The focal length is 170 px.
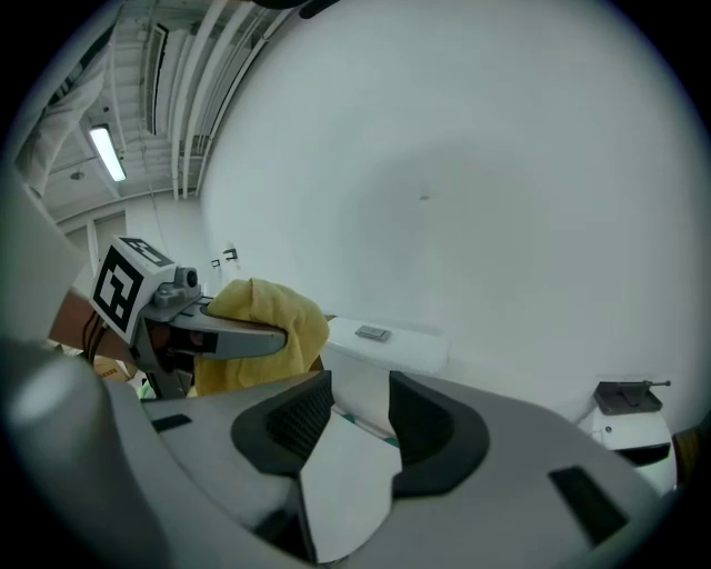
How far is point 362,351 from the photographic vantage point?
0.370 metres

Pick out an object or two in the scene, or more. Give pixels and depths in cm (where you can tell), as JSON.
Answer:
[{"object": "cloth", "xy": [291, 317], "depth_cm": 16.1}, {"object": "lid", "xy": [346, 446]}]

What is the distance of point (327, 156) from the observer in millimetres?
514

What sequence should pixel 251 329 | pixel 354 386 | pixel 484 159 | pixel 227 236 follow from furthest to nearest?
pixel 227 236 > pixel 354 386 > pixel 484 159 > pixel 251 329

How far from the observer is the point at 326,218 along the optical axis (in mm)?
603

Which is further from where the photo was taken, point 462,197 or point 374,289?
point 374,289

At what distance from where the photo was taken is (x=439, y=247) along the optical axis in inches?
15.81

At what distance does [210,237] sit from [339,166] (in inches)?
114.67

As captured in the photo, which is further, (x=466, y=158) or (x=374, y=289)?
(x=374, y=289)

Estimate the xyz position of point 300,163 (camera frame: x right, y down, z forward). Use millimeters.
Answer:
(-246, -527, 601)

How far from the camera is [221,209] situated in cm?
148.5

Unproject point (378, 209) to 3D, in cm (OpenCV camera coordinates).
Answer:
(6.0, -23.2, 47.1)

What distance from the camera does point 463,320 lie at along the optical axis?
415mm

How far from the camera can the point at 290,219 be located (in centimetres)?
73.8

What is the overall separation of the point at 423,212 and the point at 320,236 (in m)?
0.405

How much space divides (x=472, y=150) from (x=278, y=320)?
1.653 feet

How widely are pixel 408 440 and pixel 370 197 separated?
53.8 cm

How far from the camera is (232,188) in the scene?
3.775 feet
